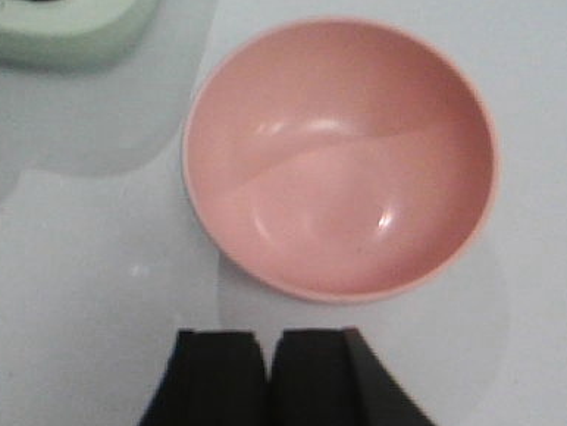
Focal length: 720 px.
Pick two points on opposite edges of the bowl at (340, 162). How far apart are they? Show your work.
Real size ≈ 13.9 cm
Edges: (182, 160), (495, 160)
Size in the image = 495 − 182 = 313 px
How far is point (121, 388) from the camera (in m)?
0.33
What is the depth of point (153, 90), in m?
0.40
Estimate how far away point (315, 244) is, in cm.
34.4
